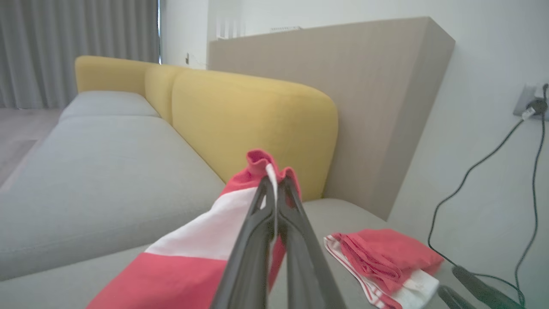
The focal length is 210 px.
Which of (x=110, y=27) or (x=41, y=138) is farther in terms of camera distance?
(x=110, y=27)

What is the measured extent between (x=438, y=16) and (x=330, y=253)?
33.43 inches

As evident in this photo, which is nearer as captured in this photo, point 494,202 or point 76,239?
point 76,239

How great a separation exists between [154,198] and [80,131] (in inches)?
26.54

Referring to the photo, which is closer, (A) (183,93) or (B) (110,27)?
(A) (183,93)

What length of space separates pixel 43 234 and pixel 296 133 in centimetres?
60.5

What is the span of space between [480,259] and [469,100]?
51.4cm

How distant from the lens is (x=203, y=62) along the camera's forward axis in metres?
1.696

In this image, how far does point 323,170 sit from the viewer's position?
0.738 m

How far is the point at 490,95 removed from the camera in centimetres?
60.0

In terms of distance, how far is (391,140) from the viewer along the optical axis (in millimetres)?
627

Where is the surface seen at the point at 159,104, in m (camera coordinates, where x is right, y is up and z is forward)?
(-0.907, 0.468, 1.632)

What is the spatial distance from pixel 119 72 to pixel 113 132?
1776mm

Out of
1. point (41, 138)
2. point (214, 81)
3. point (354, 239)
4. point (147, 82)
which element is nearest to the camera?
point (354, 239)

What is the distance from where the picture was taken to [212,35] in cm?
158.4

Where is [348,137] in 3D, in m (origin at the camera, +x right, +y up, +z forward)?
(0.259, 0.094, 0.732)

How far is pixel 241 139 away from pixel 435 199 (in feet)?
2.358

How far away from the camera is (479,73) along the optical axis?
0.613 meters

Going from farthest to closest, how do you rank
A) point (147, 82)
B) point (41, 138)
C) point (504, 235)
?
point (147, 82), point (41, 138), point (504, 235)

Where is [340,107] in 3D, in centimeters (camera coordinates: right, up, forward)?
(23.5, 20.0, 74.6)

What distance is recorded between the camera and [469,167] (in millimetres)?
655

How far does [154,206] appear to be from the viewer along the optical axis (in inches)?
20.45

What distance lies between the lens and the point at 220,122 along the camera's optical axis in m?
0.780
